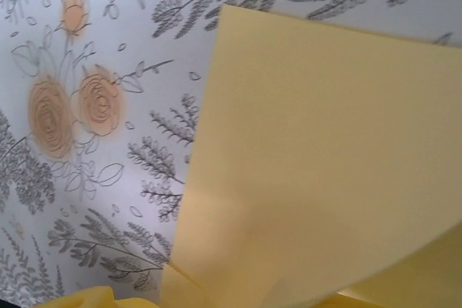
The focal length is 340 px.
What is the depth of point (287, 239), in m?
0.104
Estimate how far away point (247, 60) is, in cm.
10.1
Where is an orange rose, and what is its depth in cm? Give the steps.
Pixel: (51, 121)
Opposite edges: (50, 77), (50, 156)
Span in the image = 156 - 77 = 79 px
True span: about 4.1 cm
Depth = focal length * true span / span in the image = 340 * 4.1 / 79 = 17.6 cm
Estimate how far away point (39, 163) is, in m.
0.188
